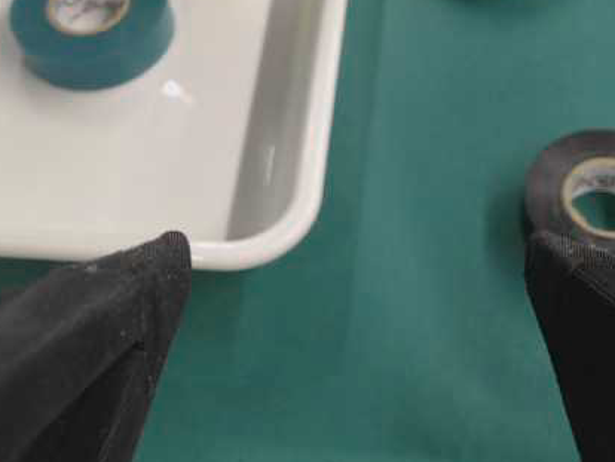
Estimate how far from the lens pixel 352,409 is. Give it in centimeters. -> Estimated at 34.6 cm.
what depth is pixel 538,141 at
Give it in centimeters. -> Depth: 40.1 cm.
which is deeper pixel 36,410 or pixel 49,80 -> Probably pixel 49,80.
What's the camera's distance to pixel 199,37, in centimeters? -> 44.6 cm.
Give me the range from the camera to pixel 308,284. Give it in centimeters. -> 37.3 cm, roughly.
